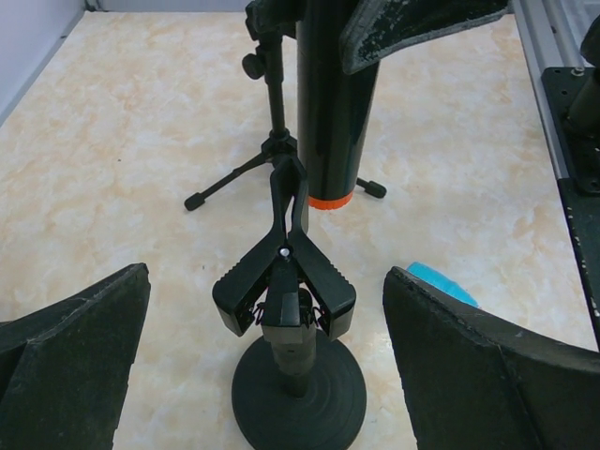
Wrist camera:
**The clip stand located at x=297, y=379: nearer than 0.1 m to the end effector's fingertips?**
no

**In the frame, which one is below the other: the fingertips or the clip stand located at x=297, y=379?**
the clip stand located at x=297, y=379

